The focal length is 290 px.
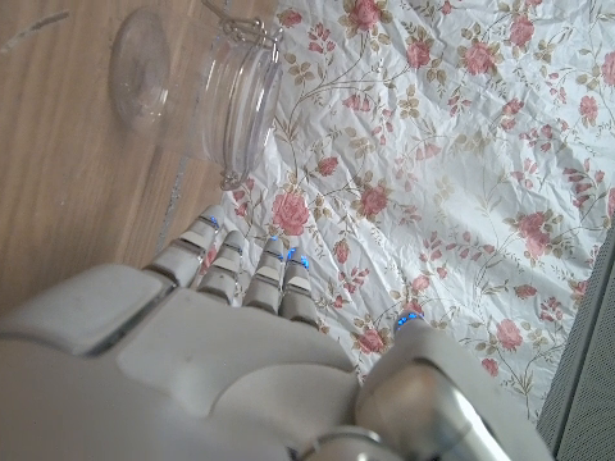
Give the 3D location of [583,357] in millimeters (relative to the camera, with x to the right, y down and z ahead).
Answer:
(1173, 505, 1272)

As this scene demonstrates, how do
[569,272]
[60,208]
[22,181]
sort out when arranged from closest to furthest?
[22,181]
[60,208]
[569,272]

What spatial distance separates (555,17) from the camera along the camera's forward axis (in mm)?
613

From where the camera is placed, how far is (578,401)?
1.24 metres

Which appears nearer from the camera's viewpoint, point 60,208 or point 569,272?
point 60,208

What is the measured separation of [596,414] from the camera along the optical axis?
46.93 inches

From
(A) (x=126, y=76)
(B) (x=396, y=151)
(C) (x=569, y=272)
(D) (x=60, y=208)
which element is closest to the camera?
(D) (x=60, y=208)

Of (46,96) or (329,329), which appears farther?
(329,329)

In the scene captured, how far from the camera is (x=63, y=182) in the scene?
0.14 metres

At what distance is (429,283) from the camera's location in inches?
24.66

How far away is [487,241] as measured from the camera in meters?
0.64

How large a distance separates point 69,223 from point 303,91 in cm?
50.4

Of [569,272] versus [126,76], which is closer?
[126,76]

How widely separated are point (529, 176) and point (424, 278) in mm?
292

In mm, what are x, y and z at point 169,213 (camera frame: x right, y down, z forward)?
(-151, -17, 305)

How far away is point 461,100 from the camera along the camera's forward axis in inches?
23.77

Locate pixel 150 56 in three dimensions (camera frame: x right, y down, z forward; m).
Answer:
(-0.106, -0.107, 0.191)

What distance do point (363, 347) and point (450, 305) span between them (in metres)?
0.21

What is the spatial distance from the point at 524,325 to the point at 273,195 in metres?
0.61

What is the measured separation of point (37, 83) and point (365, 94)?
0.55 meters

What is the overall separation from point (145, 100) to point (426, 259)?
0.58m

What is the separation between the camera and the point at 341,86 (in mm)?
579

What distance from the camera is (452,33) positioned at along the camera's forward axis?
584mm
